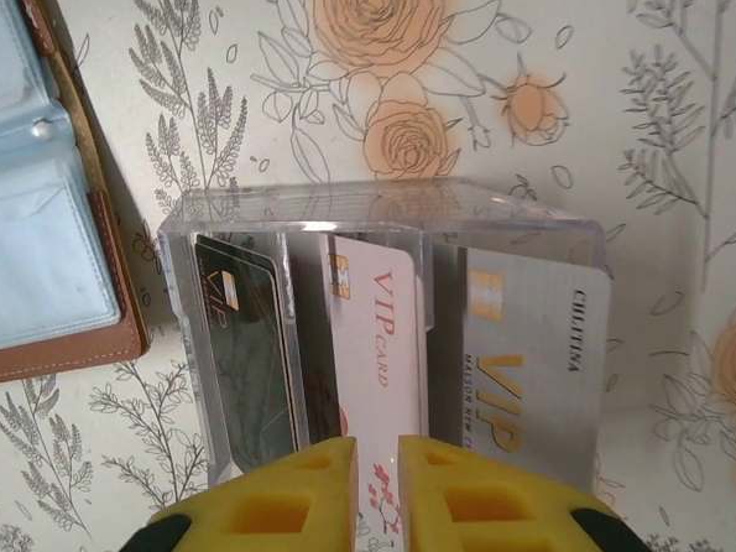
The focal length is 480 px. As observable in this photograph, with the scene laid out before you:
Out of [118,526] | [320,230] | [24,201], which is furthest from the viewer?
[118,526]

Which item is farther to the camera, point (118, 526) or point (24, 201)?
point (118, 526)

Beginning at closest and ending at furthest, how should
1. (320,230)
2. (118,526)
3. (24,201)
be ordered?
(320,230)
(24,201)
(118,526)

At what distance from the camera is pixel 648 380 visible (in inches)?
6.48

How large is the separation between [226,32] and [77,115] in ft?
0.19

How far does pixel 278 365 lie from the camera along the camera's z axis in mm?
128

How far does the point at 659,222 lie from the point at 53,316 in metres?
0.20

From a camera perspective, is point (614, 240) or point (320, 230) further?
point (614, 240)

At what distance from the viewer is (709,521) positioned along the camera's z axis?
17.9cm

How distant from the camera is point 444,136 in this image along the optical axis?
14.8cm

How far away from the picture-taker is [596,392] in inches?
3.79

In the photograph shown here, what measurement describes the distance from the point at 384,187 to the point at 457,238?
0.154 ft

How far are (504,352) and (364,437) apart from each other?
4.8cm

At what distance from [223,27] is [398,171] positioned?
6.9cm

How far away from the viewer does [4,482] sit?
21.2 cm

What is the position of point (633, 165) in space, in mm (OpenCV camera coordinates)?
(81, -34, 145)

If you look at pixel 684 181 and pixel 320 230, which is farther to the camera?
pixel 684 181

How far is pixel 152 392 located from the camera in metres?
0.19

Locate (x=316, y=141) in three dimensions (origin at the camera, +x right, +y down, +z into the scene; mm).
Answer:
(-16, -43, 153)

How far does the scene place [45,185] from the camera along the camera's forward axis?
0.15m

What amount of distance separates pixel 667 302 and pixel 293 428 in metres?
0.12

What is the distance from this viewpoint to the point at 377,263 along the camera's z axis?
4.37 inches

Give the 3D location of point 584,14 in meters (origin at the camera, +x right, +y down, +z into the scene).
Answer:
(0.061, -0.074, 0.134)
